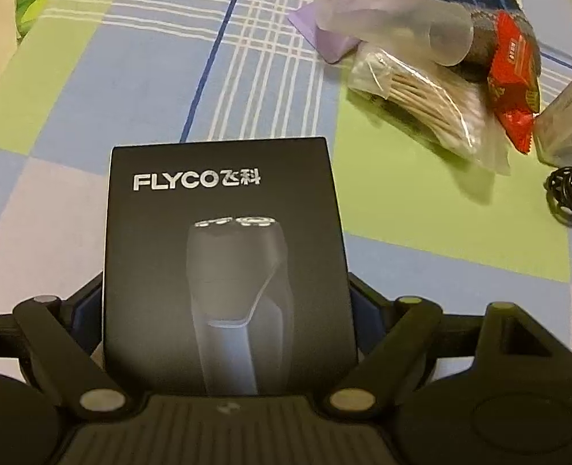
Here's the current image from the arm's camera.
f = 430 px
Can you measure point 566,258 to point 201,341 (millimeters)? 202mm
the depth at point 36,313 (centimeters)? 8.5cm
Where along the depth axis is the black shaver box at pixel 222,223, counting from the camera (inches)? 5.2in
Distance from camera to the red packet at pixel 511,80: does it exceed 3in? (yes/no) Yes
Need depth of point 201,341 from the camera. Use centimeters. 11.9cm
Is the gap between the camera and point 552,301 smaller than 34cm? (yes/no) Yes
